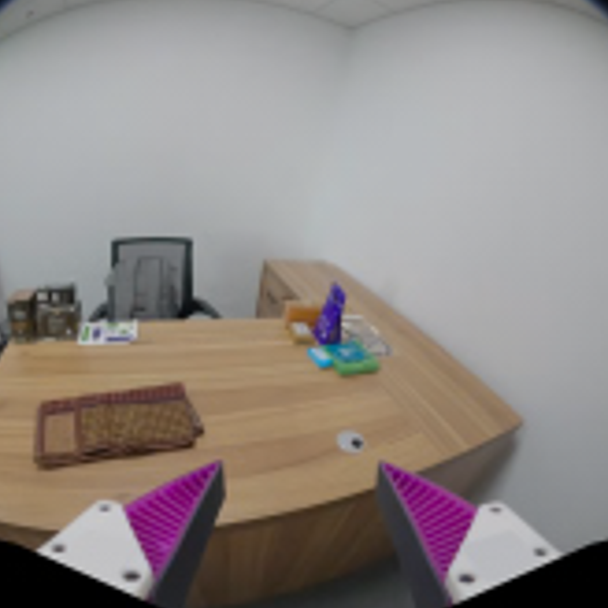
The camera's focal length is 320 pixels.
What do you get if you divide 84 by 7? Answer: Dividing 84 by 7 gives 12.
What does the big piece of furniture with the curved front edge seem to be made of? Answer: It seems to be made of wood or a wood-look laminate.
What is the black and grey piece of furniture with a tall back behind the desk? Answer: An office chair
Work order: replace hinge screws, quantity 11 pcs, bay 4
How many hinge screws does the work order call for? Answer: 11 pcs
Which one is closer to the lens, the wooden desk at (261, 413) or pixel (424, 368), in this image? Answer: the wooden desk at (261, 413)
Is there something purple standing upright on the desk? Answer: Yes, there is
